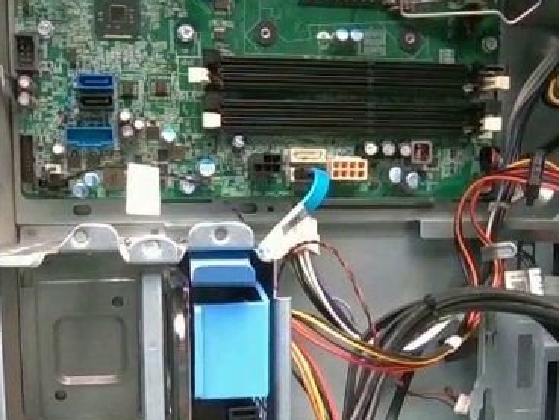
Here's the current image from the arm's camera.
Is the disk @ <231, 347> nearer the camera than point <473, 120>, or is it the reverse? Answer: disk @ <231, 347>
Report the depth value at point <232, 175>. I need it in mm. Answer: 309
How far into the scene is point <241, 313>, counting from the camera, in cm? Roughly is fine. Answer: 16
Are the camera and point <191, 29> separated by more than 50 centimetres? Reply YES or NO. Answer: NO.
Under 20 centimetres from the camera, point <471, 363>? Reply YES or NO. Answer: NO.
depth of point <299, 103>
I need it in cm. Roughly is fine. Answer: 31
